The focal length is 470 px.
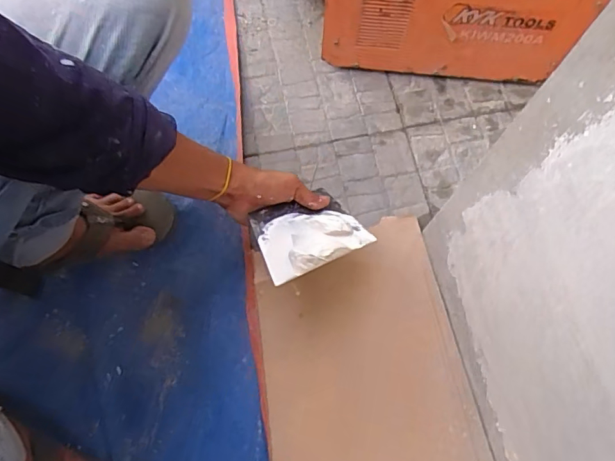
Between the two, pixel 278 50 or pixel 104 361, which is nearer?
pixel 104 361

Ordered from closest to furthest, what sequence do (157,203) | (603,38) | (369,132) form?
(603,38), (157,203), (369,132)

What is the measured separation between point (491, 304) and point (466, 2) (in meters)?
0.40

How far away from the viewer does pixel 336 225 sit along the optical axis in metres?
0.58

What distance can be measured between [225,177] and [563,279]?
0.34m

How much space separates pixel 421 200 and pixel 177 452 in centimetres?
48.6

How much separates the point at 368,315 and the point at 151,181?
342mm

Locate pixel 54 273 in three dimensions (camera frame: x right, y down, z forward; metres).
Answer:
(-0.350, 0.059, 0.649)

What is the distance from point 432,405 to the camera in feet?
2.01

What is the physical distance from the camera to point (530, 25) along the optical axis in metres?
0.65

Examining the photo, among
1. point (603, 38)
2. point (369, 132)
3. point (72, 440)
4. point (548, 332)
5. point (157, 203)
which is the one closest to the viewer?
point (603, 38)

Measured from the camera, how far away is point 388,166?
0.73m

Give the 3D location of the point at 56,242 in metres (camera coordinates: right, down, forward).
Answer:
(-0.320, 0.015, 0.597)

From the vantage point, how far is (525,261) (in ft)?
1.42

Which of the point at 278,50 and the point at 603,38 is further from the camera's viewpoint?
the point at 278,50

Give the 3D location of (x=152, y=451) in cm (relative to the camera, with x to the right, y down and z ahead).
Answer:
(-19.4, 27.7, 58.7)

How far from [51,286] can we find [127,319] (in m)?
0.12

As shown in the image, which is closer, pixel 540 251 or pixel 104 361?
pixel 540 251

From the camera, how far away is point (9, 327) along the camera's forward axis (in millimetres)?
631

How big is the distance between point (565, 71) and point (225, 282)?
47.3 centimetres

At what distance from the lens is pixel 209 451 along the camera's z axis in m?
0.58

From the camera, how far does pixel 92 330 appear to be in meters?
0.64

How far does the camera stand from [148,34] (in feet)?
1.37
